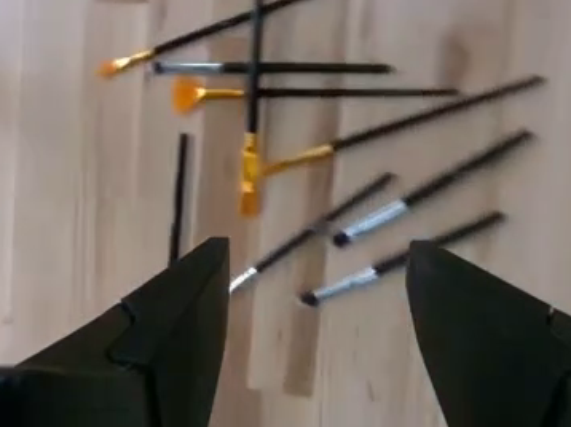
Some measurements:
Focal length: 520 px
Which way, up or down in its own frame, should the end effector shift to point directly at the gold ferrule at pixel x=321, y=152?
down

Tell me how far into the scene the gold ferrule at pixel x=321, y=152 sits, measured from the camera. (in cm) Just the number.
32.2

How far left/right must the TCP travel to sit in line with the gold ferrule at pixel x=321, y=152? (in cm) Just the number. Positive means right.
1.9

